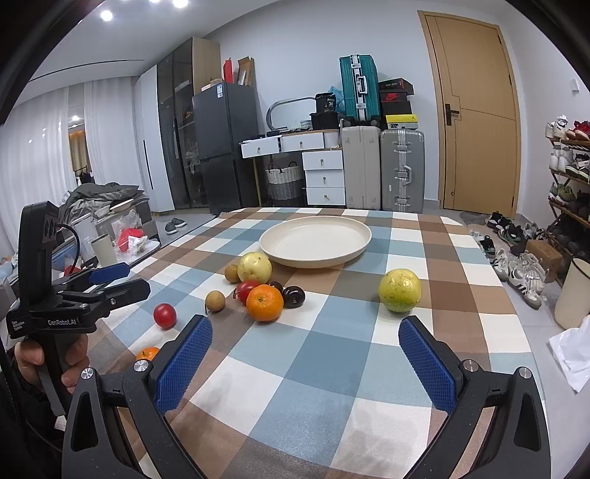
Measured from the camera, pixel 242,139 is 2.262 metres away.
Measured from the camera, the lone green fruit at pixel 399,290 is 0.237 metres away.
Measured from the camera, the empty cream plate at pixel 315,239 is 0.474 metres away.
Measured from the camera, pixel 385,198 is 1.874 metres away.
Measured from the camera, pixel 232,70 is 2.057 metres away.
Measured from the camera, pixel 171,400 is 0.062 metres away.
